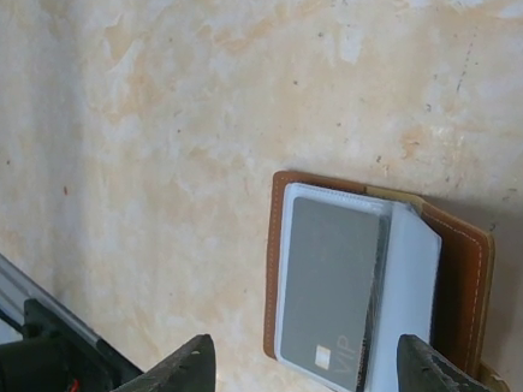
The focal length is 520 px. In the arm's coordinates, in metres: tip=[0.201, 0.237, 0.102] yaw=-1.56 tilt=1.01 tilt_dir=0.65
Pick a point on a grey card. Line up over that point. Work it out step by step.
Grey card: at (339, 235)
Going straight down, the gripper lands at: (421, 313)
Offset right in the picture ≈ -0.055 m
Offset up in the picture ≈ 0.026 m
Picture right, in the arm's axes = (cos(yaw), sin(yaw)) = (cos(-1.56), sin(-1.56)) = (0.011, -1.000)
Picture up, in the arm's axes = (-sin(yaw), cos(yaw)) = (1.000, 0.011)
Move = offset right * picture right + offset up * picture up = -0.055 * (0.011, -1.000) + 0.026 * (1.000, 0.011) = (0.025, 0.055) m
New position = tip + move = (0.201, 0.237) + (0.025, 0.055) = (0.226, 0.292) m
Length of the move = sqrt(0.025^2 + 0.055^2) = 0.060 m
Lined up to begin with (within 0.02 m)? 0.060 >= 0.02, so no
